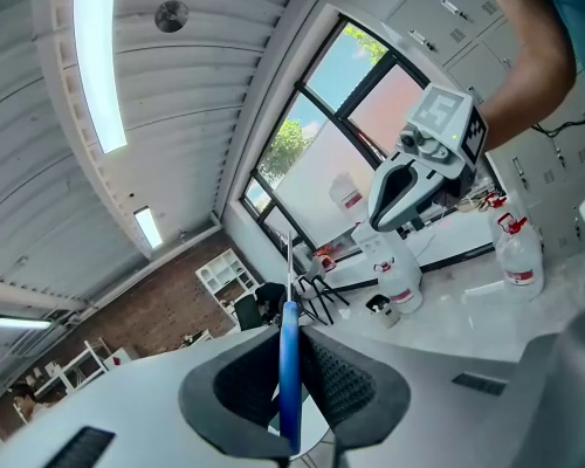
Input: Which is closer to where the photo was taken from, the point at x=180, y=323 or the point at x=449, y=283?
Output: Of the point at x=180, y=323 and the point at x=449, y=283, nearest the camera position is the point at x=449, y=283.
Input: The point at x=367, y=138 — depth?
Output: The point at x=367, y=138 lies at roughly 2.33 metres from the camera.
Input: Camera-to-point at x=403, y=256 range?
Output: In camera coordinates, the point at x=403, y=256 has a depth of 1.99 metres.
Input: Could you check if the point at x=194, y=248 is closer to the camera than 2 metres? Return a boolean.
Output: False
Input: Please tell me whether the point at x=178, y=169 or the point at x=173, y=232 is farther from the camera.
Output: Comparing the point at x=173, y=232 and the point at x=178, y=169, the more distant object is the point at x=173, y=232.
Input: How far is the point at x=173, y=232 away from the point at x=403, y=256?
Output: In the real scene, the point at x=173, y=232 and the point at x=403, y=256 are separated by 5.29 metres, point to point.
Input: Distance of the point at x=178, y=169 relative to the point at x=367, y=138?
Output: The point at x=367, y=138 and the point at x=178, y=169 are 3.19 metres apart.
